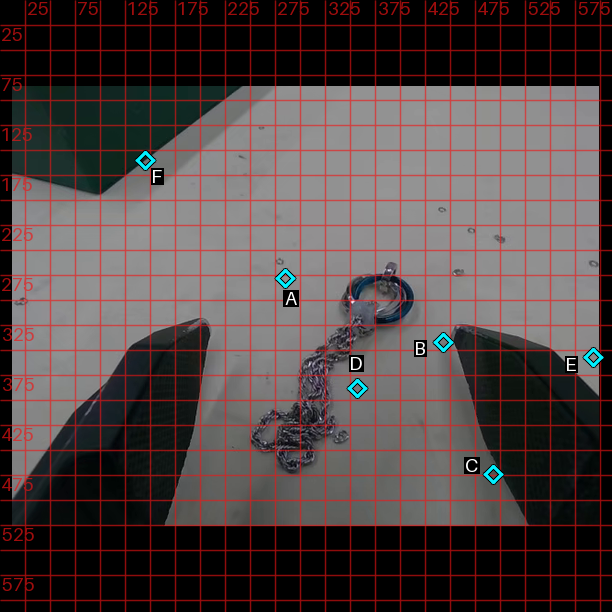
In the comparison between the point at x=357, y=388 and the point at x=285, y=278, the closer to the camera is the point at x=357, y=388.
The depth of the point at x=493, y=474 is 8.9 cm.
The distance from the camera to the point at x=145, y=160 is 20.1 cm.
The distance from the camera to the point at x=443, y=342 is 11.4 cm.
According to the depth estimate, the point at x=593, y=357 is 10.7 cm from the camera.
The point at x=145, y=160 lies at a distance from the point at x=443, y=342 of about 18.6 cm.
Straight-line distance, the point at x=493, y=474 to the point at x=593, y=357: 5.2 cm.
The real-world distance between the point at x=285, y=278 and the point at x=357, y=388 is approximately 5.1 cm.
